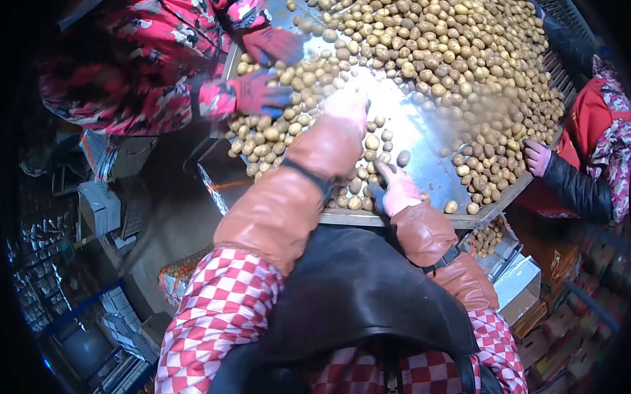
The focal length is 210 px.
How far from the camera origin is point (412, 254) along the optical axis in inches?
13.70

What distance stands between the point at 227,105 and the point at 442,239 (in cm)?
51.7

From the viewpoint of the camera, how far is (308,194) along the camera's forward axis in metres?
0.301

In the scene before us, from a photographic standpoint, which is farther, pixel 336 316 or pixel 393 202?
pixel 393 202

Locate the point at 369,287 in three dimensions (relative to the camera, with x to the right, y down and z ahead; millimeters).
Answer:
(57, 97, 206)

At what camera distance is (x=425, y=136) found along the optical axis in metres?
0.465

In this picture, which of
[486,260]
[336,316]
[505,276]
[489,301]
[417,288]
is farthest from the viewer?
[486,260]

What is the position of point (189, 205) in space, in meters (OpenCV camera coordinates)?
(-0.972, 0.060, 1.411)

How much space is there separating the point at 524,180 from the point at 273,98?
0.728 meters

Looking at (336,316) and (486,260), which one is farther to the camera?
(486,260)

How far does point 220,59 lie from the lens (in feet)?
1.570

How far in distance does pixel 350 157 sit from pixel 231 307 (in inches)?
10.78

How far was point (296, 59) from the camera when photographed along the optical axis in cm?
45.6

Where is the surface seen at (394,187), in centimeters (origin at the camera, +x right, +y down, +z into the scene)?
(15.6, -1.9, 39.7)

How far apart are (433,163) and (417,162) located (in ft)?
0.148

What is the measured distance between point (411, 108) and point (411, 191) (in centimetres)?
22.2

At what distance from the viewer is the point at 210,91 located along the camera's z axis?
0.375m

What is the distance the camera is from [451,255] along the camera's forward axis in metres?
0.308

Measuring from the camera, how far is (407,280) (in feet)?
0.711

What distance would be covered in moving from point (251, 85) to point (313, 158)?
27.0 cm

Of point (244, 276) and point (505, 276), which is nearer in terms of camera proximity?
point (244, 276)

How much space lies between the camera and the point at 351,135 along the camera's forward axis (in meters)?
0.334

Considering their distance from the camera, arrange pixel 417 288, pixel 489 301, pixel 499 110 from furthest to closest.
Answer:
1. pixel 499 110
2. pixel 489 301
3. pixel 417 288
